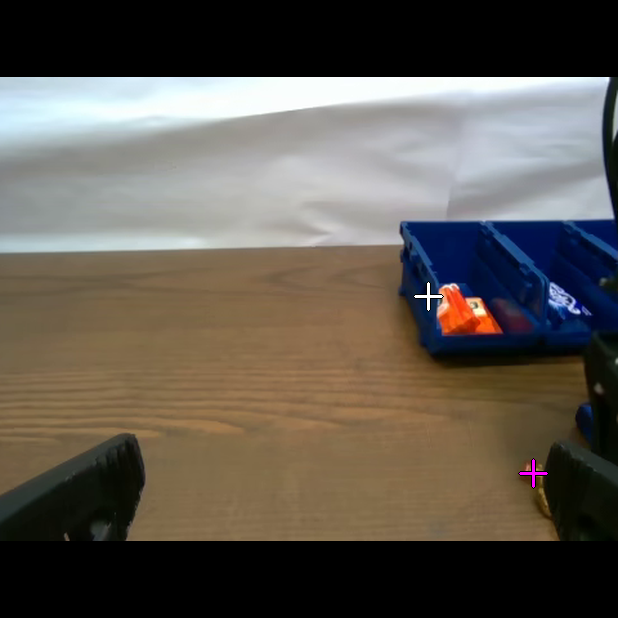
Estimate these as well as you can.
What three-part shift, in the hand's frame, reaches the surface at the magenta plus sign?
right 4.9 inches, down 5.9 inches, forward 5.5 inches

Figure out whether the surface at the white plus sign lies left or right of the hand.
right

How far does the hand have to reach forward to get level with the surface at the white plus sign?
11.3 inches

